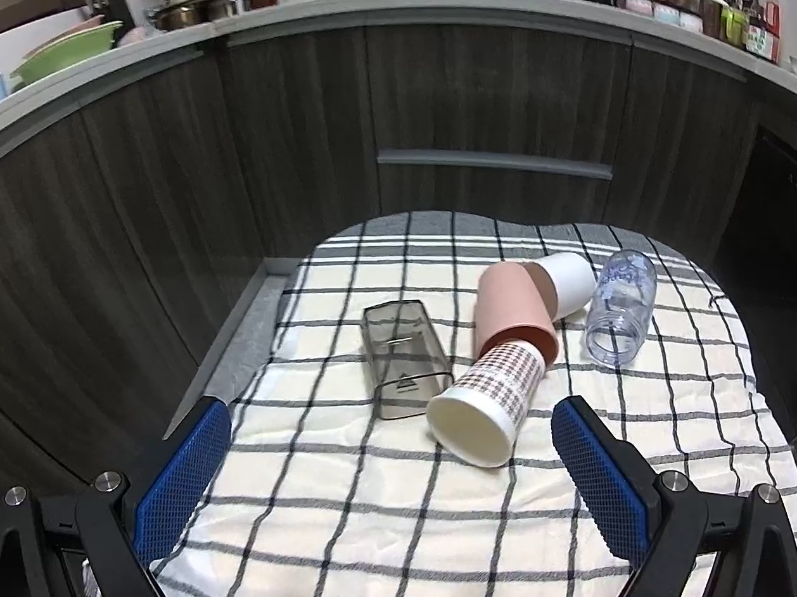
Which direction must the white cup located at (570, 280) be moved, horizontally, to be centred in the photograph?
Left.
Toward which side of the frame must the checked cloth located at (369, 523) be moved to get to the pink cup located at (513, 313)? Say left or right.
Right.
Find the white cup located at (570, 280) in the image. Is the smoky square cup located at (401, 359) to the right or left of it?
Left.
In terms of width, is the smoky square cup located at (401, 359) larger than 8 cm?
No.
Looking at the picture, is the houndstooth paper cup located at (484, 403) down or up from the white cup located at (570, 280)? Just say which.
Down.
